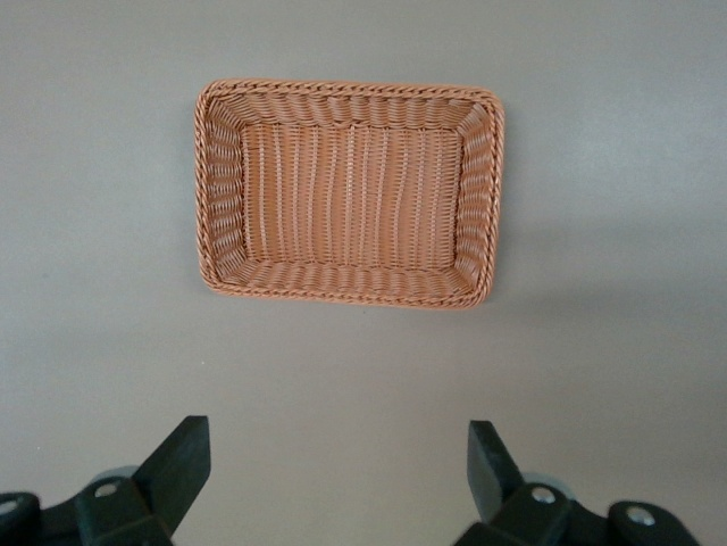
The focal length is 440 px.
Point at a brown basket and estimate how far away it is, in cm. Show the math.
Pixel: (347, 192)
Endpoints: (196, 187), (499, 198)
Size in pixels = √((499 − 196)² + (198 − 187)²) = 303 px
Actual size ≈ 34.4 cm
Depth = focal length × actual size ÷ size in pixels = 440 × 34.4 ÷ 303 = 50.0 cm
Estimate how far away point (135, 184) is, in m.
0.570
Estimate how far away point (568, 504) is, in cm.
10.3
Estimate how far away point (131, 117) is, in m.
0.556
